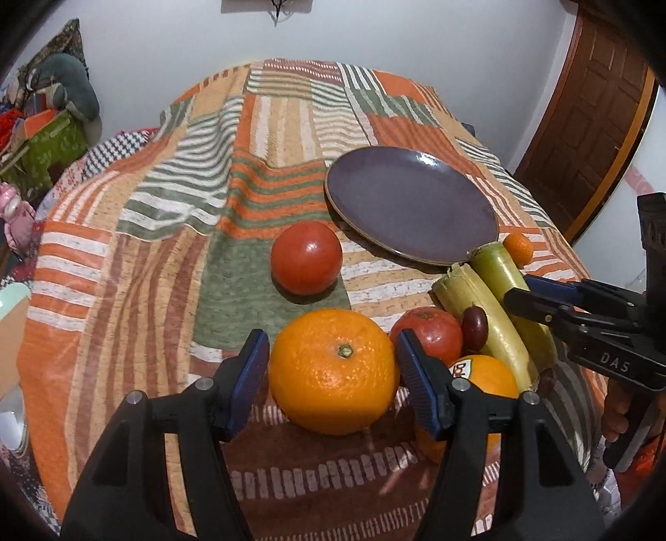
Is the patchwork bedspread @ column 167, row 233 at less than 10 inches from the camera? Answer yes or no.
yes

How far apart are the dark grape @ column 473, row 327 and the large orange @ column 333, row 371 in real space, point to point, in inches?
3.5 inches

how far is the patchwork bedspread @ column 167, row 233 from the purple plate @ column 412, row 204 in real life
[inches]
9.5 inches

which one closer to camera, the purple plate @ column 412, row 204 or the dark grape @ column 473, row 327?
the dark grape

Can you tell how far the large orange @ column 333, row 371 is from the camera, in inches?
4.0 inches

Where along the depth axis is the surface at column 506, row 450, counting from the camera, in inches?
2.0 inches

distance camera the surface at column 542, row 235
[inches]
10.8 inches

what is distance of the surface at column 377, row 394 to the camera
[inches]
4.0 inches

